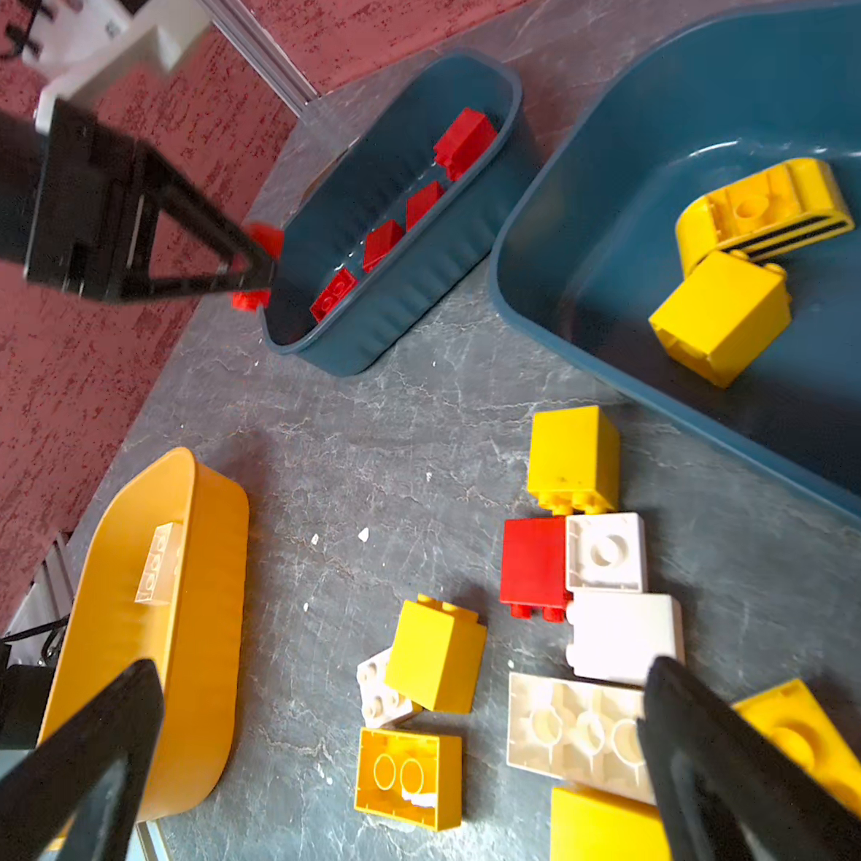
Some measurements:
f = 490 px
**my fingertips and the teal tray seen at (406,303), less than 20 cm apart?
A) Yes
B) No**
B

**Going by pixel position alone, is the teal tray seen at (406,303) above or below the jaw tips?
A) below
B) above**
B

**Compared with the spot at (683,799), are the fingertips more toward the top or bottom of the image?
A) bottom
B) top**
B

